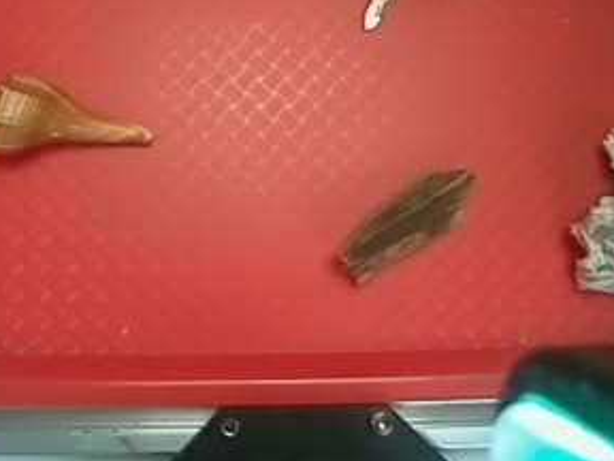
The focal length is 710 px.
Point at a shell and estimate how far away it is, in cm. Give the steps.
Position in the image: (33, 120)
Endpoints: (41, 82), (45, 144)
Span in the image = sqrt((45 - 41)^2 + (144 - 82)^2) = 62 px
Actual span ≈ 2.4 cm
Depth = focal length * actual span / span in the image = 710 * 2.4 / 62 = 27.5 cm
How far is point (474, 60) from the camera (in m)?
0.300
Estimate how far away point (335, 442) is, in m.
0.270
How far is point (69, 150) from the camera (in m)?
0.293
